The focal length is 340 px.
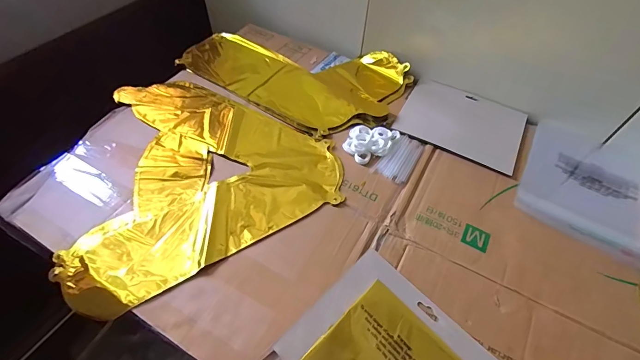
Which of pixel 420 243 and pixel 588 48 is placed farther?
pixel 588 48

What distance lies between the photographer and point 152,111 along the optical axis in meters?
0.567

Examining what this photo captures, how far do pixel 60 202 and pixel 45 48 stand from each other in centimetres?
49.2

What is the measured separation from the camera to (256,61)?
654 mm

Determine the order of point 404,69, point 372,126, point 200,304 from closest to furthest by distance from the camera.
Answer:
point 200,304, point 372,126, point 404,69

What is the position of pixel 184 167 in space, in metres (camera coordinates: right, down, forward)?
(-0.200, -0.019, 0.499)

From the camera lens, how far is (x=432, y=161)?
53.3 centimetres

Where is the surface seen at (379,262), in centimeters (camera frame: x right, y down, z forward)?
(7.4, 10.2, 41.9)

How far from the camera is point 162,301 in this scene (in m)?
0.389

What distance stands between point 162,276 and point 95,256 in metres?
0.095

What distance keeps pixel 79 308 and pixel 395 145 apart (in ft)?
1.536

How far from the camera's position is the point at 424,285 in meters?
0.410

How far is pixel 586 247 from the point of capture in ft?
1.487

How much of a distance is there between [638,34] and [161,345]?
1.151m

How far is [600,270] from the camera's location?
434mm

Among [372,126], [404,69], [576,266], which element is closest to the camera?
[576,266]

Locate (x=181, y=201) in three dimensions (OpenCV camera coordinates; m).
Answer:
(-0.190, 0.029, 0.463)

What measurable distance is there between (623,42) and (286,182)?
0.612 metres

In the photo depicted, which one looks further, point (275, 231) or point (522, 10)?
point (522, 10)

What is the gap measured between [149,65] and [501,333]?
1.034 metres

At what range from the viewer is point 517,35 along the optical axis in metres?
0.629

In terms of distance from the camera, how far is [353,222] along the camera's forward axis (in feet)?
1.506

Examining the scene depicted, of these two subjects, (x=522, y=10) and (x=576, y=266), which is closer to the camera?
(x=576, y=266)
